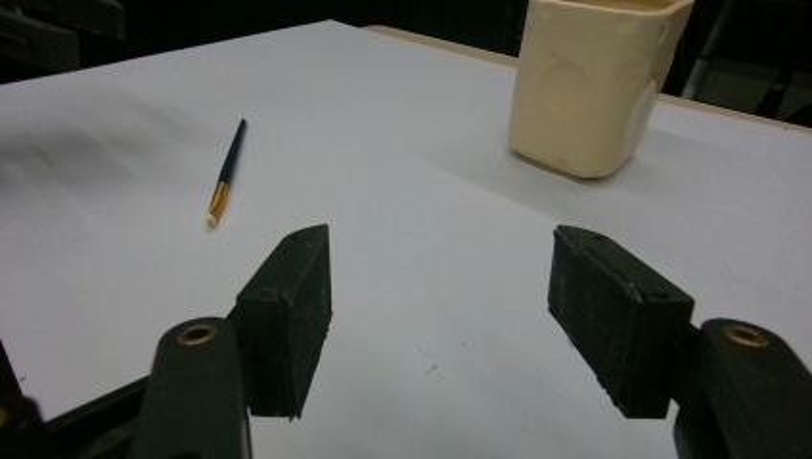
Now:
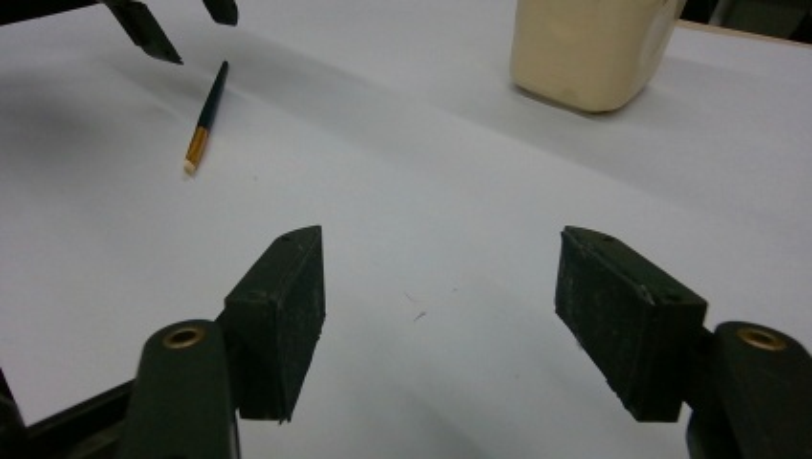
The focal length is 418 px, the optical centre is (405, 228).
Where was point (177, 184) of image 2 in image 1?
[198, 236]
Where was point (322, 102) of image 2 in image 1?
[335, 162]
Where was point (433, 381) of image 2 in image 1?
[446, 431]
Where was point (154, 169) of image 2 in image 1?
[177, 221]
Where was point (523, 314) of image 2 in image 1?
[528, 367]
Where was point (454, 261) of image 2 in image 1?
[462, 315]
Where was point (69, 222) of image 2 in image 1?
[96, 270]
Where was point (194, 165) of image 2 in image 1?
[216, 218]
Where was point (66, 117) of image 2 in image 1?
[93, 169]
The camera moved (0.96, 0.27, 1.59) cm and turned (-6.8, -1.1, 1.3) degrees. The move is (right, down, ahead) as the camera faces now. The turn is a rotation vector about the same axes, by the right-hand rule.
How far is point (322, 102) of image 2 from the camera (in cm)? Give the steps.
Same point in image 1: (335, 162)
Lens distortion: small
Without the rotation = (335, 162) rotated by (6.8, 1.1, -1.3) degrees = (339, 112)
Disparity in x = 339 - 322 = 17 px
Pixels from centre = 339 - 405 = -66 px
Depth = (focal length * move right - pixels from centre * move ahead) / disparity = (418 * 0.96 - (-66) * 1.59) / 17 = (401.28 - (-104.94)) / 17 = 506.22 / 17 = 29.8 cm
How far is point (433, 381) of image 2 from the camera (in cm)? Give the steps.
Same point in image 1: (446, 431)
Lens distortion: small
Without the rotation = (446, 431) rotated by (6.8, 1.1, -1.3) degrees = (456, 372)
Disparity in x = 456 - 433 = 23 px
Pixels from centre = 456 - 405 = 51 px
Depth = (focal length * move right - pixels from centre * move ahead) / disparity = (418 * 0.96 - 51 * 1.59) / 23 = (401.28 - 81.09) / 23 = 320.19 / 23 = 13.9 cm
